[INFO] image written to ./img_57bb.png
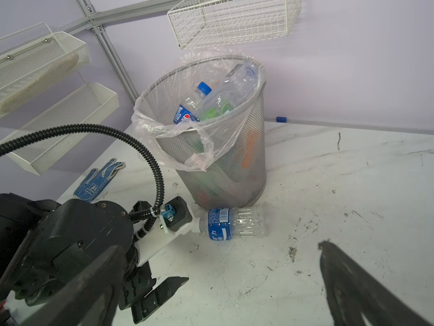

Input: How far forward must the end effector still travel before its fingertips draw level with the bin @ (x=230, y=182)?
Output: 27.5cm
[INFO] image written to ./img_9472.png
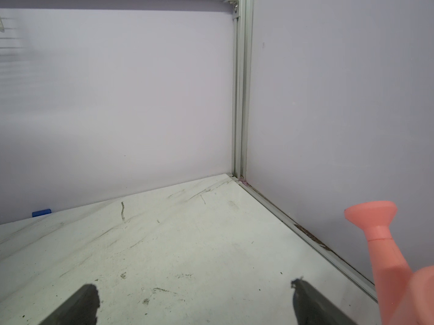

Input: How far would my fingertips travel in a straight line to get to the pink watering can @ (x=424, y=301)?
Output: 14.6cm
